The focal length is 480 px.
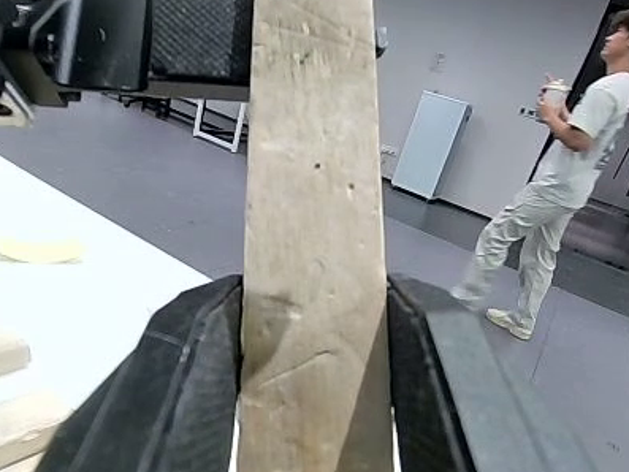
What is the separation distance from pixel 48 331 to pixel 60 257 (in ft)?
0.48

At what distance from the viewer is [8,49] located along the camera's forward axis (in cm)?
11.4

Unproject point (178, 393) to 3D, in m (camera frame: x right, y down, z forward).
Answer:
(-0.018, 0.021, 0.062)

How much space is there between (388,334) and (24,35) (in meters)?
0.11

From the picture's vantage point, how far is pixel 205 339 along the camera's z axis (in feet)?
0.24

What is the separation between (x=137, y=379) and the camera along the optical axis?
6.4 centimetres

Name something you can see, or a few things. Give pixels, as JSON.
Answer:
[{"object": "white panel", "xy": [420, 141]}, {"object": "pale grey wall", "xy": [479, 38]}]

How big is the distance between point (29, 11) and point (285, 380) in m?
0.10

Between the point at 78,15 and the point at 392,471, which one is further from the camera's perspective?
the point at 78,15

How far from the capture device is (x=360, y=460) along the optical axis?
0.09m

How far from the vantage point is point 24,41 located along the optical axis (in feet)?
0.38

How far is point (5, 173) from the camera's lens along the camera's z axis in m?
0.73

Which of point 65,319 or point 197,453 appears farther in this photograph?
point 65,319

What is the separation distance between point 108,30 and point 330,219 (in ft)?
0.25

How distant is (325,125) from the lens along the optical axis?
10.5cm

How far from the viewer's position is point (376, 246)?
0.10m

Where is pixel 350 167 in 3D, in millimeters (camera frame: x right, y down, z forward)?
(8, -15, 102)

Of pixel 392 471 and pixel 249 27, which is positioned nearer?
pixel 392 471
